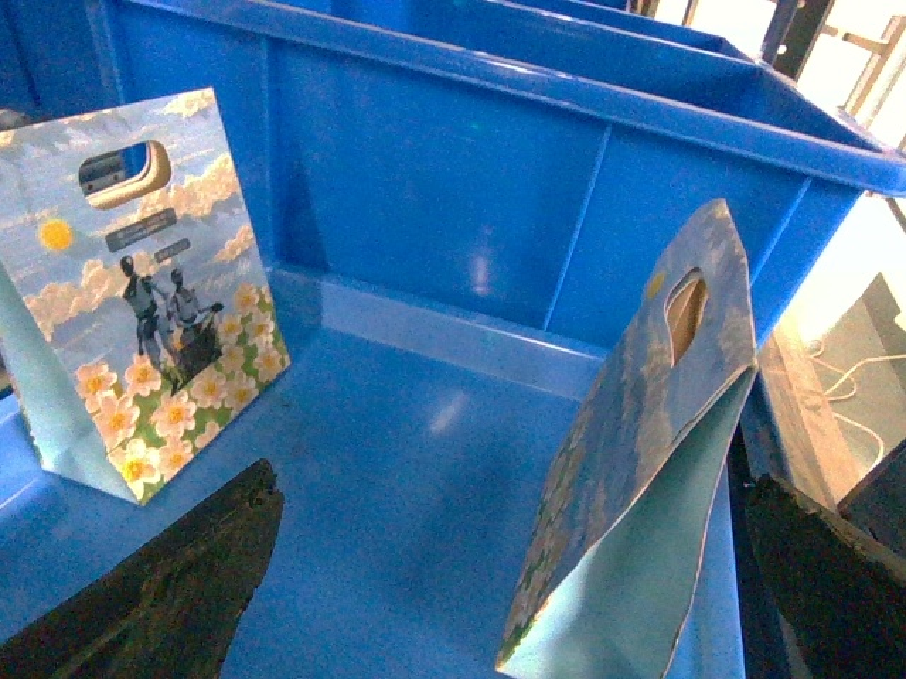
Question: How far ahead of your fingertips is the gift bag located at (139, 333), counting only the way the gripper faces in millimeters?
Answer: 137 millimeters

Question: If I wanted my jaws lined up with the gift bag located at (139, 333), how far would I slide sideways in millimeters?
Answer: 151 millimeters to the left

